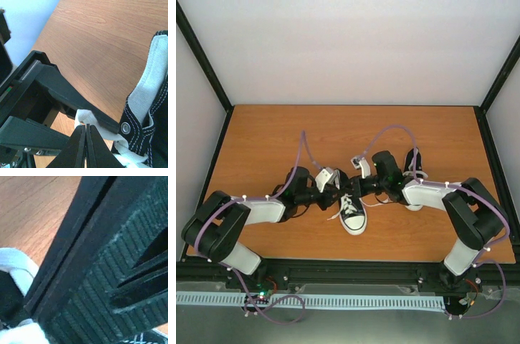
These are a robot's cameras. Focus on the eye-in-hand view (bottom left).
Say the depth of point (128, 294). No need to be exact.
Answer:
7 cm
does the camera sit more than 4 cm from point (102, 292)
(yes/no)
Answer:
yes
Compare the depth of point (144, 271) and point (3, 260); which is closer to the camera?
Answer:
point (144, 271)
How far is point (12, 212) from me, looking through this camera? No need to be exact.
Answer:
21 cm
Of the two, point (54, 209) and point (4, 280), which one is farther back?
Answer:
point (54, 209)
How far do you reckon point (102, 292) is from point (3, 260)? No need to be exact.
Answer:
10 cm
